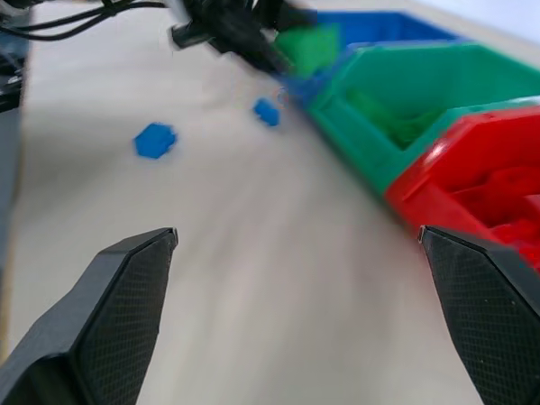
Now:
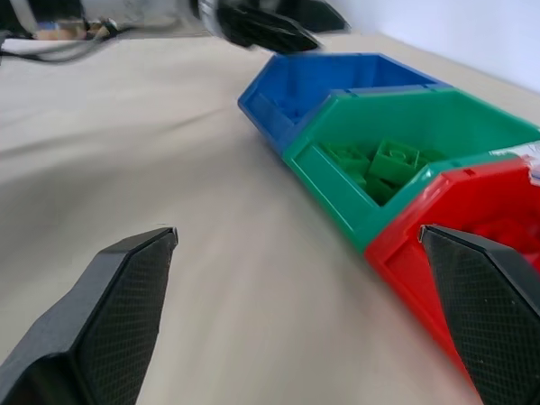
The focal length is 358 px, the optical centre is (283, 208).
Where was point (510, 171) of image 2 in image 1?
[530, 117]
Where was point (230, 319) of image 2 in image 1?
[261, 251]
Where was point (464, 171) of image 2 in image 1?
[484, 115]
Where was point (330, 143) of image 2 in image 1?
[353, 96]
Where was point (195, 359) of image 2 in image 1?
[231, 282]
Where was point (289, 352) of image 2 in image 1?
[315, 278]
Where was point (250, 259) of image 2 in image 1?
[277, 201]
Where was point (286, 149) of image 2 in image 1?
[310, 101]
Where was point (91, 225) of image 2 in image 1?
[130, 169]
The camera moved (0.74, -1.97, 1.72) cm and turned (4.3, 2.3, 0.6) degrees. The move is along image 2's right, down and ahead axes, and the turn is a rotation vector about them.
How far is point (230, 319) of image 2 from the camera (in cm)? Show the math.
In image 1: (261, 251)
Lens distortion: small
Corrected for the turn = (261, 251) rotated by (-4.3, -2.3, -0.6) degrees = (247, 279)
Shift in y = 279 - 319 = -40 px
Pixels from centre = 279 - 208 = 71 px
Depth = (focal length · move down - pixels from centre · move ahead) / shift = (358 · (-1.97) - 71 · 1.72) / (-40) = (-705.26 - 122.12) / (-40) = -827.38 / (-40) = 20.7 cm
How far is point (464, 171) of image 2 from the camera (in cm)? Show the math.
In image 1: (484, 115)
Lens distortion: small
Corrected for the turn = (484, 115) rotated by (-4.3, -2.3, -0.6) degrees = (462, 143)
Shift in y = 143 - 171 = -28 px
Pixels from centre = 143 - 208 = -65 px
Depth = (focal length · move down - pixels from centre · move ahead) / shift = (358 · (-1.97) - (-65) · 1.72) / (-28) = (-705.26 - (-111.8)) / (-28) = -593.46 / (-28) = 21.2 cm
